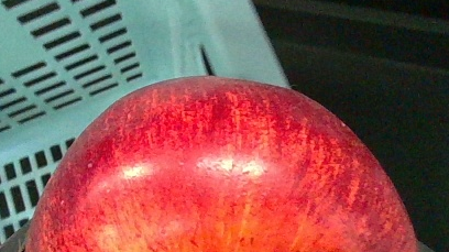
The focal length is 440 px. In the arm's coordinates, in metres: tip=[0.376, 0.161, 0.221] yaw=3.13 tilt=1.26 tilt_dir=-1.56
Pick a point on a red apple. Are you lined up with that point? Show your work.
Red apple: pixel (222, 244)
Spot straight below the gripper: (209, 235)
Offset right in the image ≈ 0.001 m
Offset up in the image ≈ -0.020 m
Image right, in the arm's axes = (cos(yaw), sin(yaw)) = (cos(3.13), sin(3.13)) = (-1.000, 0.012)
Image up, in the arm's axes = (-sin(yaw), cos(yaw)) = (-0.012, -1.000)
Move = offset right × image right + offset up × image up = 0.001 × (-1.000, 0.012) + (-0.020) × (-0.012, -1.000) = (-0.001, 0.020) m
New position = tip + move = (0.376, 0.161) + (-0.001, 0.020) = (0.375, 0.181) m
Length of the move = √((-0.001)² + 0.020²) = 0.02002 m
Lined up (within 0.02 m)? 0.02002 ≥ 0.02, so no
